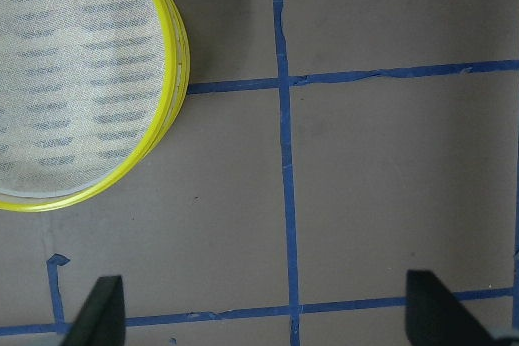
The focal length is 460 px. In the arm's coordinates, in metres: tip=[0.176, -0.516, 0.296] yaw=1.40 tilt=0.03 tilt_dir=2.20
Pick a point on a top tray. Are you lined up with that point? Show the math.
Top tray: pixel (36, 56)
Going straight down, the gripper lands at: (235, 151)
Gap right in the picture ~ -0.153 m
Gap up in the picture ~ 0.091 m
Picture right, in the arm's axes = (cos(yaw), sin(yaw)) = (cos(1.40), sin(1.40)) = (0.170, 0.985)
Picture up, in the arm's axes = (-sin(yaw), cos(yaw)) = (-0.985, 0.170)
Move = gap right * picture right + gap up * picture up = -0.153 * (0.170, 0.985) + 0.091 * (-0.985, 0.170) = (-0.116, -0.135) m
Goal = tip + move = (0.176, -0.516) + (-0.116, -0.135) = (0.060, -0.651) m
Length of the move = sqrt((-0.116)**2 + (-0.135)**2) = 0.178 m
Lined up (within 0.02 m)? 0.178 >= 0.02, so no
